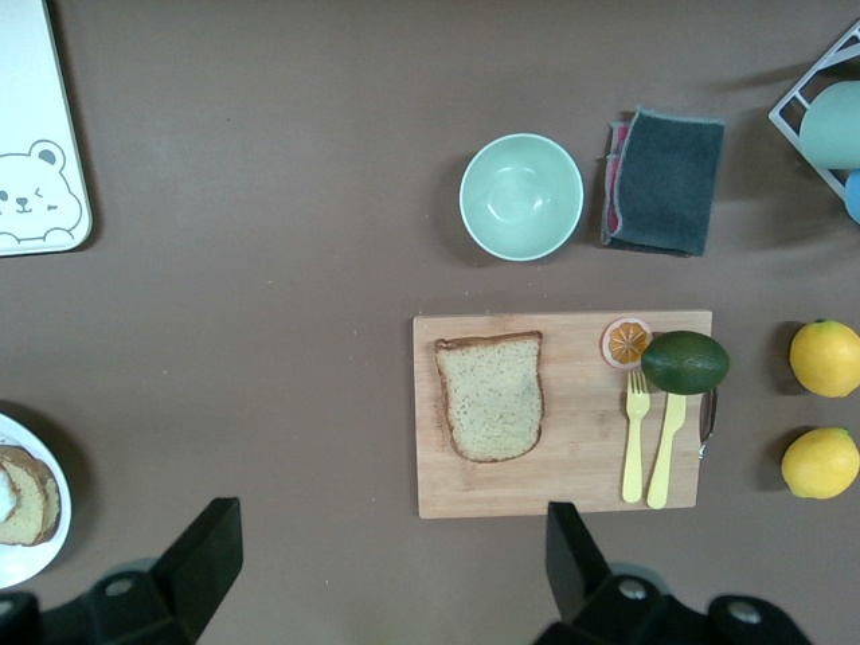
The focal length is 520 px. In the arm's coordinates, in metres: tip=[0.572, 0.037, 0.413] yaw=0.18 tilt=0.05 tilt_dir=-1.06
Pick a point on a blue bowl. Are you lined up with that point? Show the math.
Blue bowl: at (520, 188)
Spot straight below the gripper: (413, 318)
Error right in the picture: about 0.113 m
Error up in the picture: about 0.136 m
Picture right, in the arm's axes = (cos(yaw), sin(yaw)) = (cos(0.18), sin(0.18)) = (0.984, 0.179)
Picture up, in the arm's axes = (-sin(yaw), cos(yaw)) = (-0.179, 0.984)
Move = error right * picture right + error up * picture up = 0.113 * (0.984, 0.179) + 0.136 * (-0.179, 0.984) = (0.087, 0.154) m
New position = tip + move = (0.572, 0.037) + (0.087, 0.154) = (0.659, 0.191) m
Length of the move = sqrt(0.087^2 + 0.154^2) = 0.177 m
Lined up (within 0.02 m)? 0.177 >= 0.02, so no
